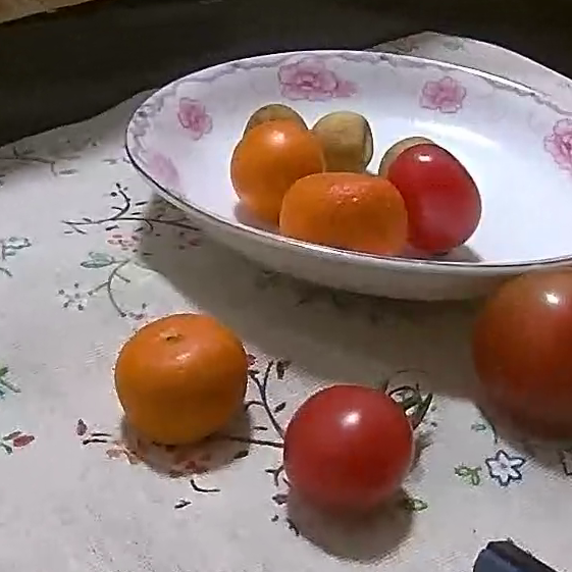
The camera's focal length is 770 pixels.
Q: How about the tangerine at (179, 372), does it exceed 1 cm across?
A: Yes.
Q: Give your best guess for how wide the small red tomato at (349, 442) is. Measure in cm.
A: About 2.8 cm.
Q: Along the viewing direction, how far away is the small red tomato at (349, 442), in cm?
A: About 15.6 cm.
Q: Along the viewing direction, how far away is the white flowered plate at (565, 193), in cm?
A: About 26.3 cm.
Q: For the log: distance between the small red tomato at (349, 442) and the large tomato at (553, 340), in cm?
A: About 5.6 cm.
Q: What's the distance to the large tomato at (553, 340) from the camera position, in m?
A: About 0.166 m.
